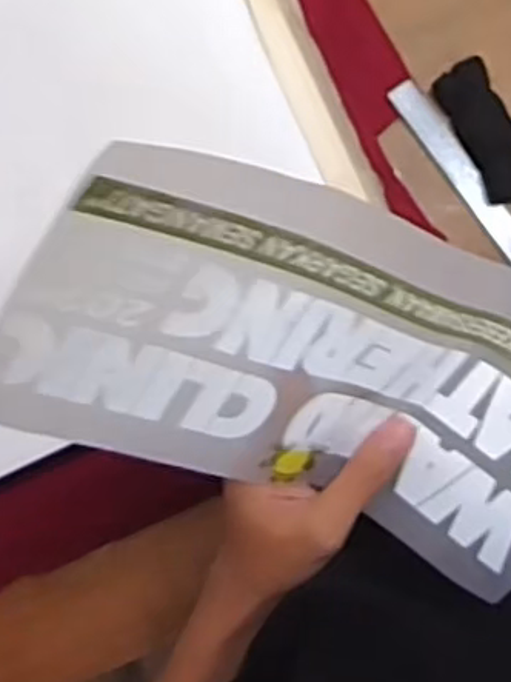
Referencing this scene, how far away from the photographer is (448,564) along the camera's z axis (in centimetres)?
41.0

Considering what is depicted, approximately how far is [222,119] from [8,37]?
0.552 feet

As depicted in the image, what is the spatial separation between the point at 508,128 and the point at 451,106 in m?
0.054

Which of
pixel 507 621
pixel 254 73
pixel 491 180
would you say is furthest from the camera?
pixel 491 180

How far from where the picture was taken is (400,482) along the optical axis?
41.5 cm

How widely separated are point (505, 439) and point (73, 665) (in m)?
0.555

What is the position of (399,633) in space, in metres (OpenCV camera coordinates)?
(0.068, 0.139, 0.414)

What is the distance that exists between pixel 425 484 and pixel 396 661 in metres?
0.085

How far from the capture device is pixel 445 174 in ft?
2.617

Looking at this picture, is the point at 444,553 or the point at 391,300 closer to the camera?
the point at 391,300

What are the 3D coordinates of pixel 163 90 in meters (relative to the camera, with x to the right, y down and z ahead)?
(-0.066, -0.183, 0.667)

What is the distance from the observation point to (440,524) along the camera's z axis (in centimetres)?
41.0

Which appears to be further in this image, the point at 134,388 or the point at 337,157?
the point at 337,157

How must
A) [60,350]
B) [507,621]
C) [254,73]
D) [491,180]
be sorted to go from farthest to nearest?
[491,180] > [254,73] > [507,621] > [60,350]

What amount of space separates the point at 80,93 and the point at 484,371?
16.14 inches

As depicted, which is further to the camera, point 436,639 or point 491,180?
point 491,180

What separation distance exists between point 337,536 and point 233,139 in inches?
13.79

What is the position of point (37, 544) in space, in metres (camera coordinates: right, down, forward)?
(-0.190, 0.178, 0.789)

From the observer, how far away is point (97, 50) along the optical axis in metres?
0.669

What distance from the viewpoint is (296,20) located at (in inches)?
25.83

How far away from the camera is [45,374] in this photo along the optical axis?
0.331 meters

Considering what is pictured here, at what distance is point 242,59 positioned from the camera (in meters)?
0.651

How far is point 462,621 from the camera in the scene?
0.407 meters
